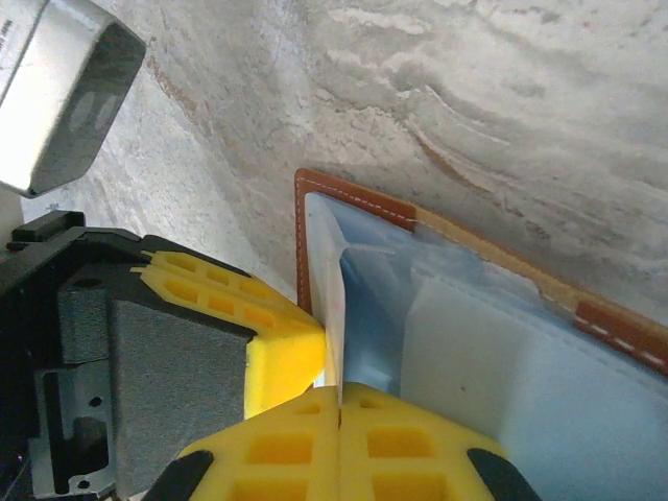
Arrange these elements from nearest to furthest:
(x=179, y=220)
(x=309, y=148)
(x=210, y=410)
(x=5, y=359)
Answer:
(x=5, y=359) < (x=210, y=410) < (x=309, y=148) < (x=179, y=220)

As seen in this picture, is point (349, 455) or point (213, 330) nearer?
point (349, 455)

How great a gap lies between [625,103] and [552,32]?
1.8cm

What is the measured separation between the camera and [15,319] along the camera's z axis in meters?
0.086

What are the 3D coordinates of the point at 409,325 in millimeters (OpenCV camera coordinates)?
(18, 18, 99)

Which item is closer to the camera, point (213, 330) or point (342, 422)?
point (342, 422)

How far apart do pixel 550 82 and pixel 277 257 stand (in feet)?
0.370

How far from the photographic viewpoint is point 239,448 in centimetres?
6.5

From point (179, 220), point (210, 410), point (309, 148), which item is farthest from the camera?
point (179, 220)

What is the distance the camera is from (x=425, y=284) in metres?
0.094

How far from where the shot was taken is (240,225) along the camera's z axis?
0.179m

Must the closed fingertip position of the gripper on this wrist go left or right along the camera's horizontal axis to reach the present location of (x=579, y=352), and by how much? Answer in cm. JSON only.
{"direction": "right", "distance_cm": 4.1}

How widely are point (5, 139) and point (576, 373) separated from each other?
115 mm

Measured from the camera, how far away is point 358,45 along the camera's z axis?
10.6 centimetres

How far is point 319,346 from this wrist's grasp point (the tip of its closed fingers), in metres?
0.038

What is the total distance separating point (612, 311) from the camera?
2.78 inches

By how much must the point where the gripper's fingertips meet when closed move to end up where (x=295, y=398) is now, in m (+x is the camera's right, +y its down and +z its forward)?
(-0.009, -0.005, -0.011)

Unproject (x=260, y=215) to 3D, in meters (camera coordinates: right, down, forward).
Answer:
(-0.030, -0.014, 0.164)

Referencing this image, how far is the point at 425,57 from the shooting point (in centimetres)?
9.3

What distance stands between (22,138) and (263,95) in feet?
0.262

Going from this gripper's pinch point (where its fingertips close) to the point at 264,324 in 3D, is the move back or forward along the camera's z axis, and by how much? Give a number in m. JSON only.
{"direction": "forward", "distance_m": 0.030}

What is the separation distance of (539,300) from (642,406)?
23 mm

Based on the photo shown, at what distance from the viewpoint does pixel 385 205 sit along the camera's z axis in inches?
4.27

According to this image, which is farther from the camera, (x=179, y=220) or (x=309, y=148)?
(x=179, y=220)

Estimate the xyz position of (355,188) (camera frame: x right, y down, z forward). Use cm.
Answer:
(0.6, -1.8, 11.6)

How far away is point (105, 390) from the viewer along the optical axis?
105 mm

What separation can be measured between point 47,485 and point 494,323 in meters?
0.120
